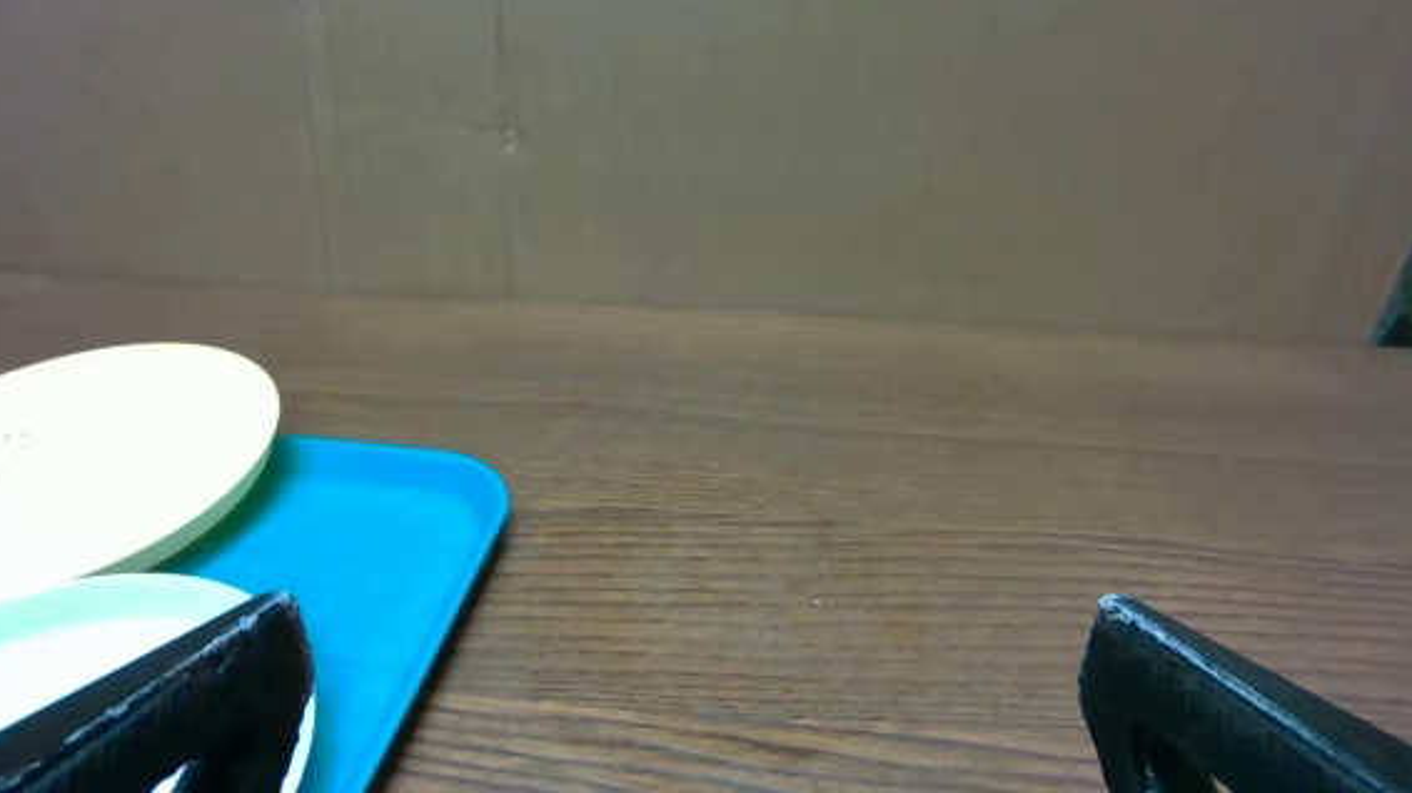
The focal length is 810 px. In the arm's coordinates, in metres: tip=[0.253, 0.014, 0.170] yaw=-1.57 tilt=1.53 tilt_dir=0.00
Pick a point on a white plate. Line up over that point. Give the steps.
White plate: at (81, 465)
Spot straight below the gripper: below the image
Offset right in the image ≈ -0.303 m
Offset up in the image ≈ 0.259 m
Image right, in the arm's axes = (cos(yaw), sin(yaw)) = (cos(-1.57), sin(-1.57)) = (0.001, -1.000)
Image up, in the arm's axes = (-sin(yaw), cos(yaw)) = (1.000, 0.001)
Move = offset right × image right + offset up × image up = -0.303 × (0.001, -1.000) + 0.259 × (1.000, 0.001) = (0.259, 0.303) m
Target = tip + move = (0.253, 0.014) + (0.259, 0.303) = (0.512, 0.317) m
Distance to move = √(0.259² + 0.303²) = 0.399 m
Lined up before moving (within 0.02 m)? 0.399 ≥ 0.02, so no
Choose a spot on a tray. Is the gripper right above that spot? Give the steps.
Tray: at (362, 529)
Spot straight below the gripper: below the image
Offset right in the image ≈ -0.149 m
Offset up in the image ≈ 0.226 m
Image right, in the arm's axes = (cos(yaw), sin(yaw)) = (cos(-1.57), sin(-1.57)) = (0.001, -1.000)
Image up, in the arm's axes = (-sin(yaw), cos(yaw)) = (1.000, 0.001)
Move = offset right × image right + offset up × image up = -0.149 × (0.001, -1.000) + 0.226 × (1.000, 0.001) = (0.226, 0.149) m
Target = tip + move = (0.253, 0.014) + (0.226, 0.149) = (0.479, 0.163) m
Distance to move = √(0.226² + 0.149²) = 0.271 m
Lined up (within 0.02 m)? 0.271 ≥ 0.02, so no
